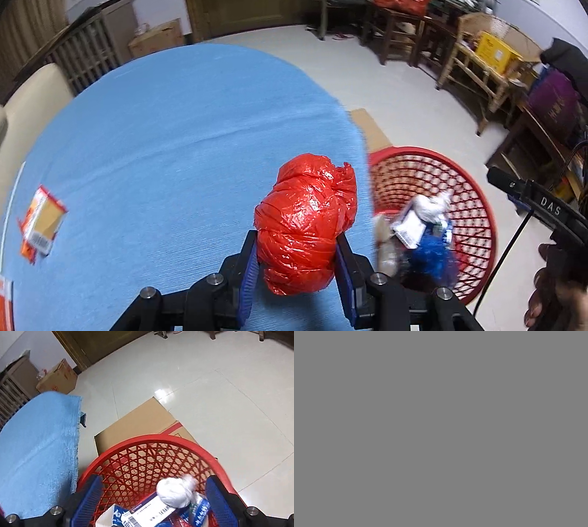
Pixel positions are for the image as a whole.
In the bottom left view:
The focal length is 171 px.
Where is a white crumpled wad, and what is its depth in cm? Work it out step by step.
Pixel: (175, 492)
Edge pixels: (158, 496), (196, 488)
Size in the image = √((196 - 158)² + (496 - 488)²) = 39 px
Real size ≈ 5.8 cm
Distance from the camera = focal length × real size / size in the image = 171 × 5.8 / 39 = 25.4 cm
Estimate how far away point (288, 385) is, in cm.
81.9
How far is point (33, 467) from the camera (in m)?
0.279
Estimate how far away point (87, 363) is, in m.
2.408
